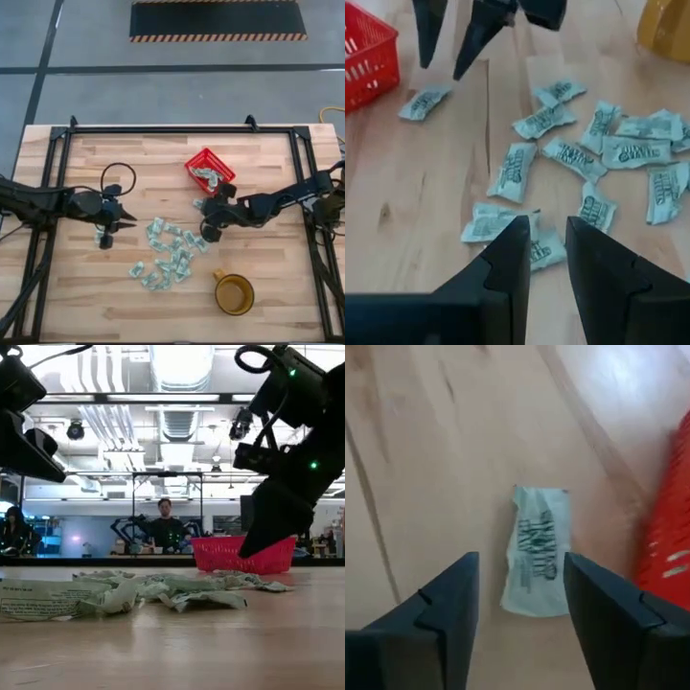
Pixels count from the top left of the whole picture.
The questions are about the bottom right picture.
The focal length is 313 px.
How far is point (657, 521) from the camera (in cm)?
15.2
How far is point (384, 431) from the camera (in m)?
0.147
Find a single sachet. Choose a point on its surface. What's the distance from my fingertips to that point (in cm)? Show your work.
Where the fingertips would meet: at (529, 569), depth: about 10.9 cm
Single sachet: at (536, 558), depth: about 13.9 cm
Forward = object depth - fingertip depth = 13.9 - 10.9 = 3.0 cm
Right of the fingertips: about 0.6 cm
Down from the fingertips: about 0.0 cm
Straight-line distance = sqrt(forward^2 + right^2 + down^2) = sqrt(3.0^2 + 0.6^2 + 0.0^2) = 3.1 cm
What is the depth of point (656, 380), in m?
0.206
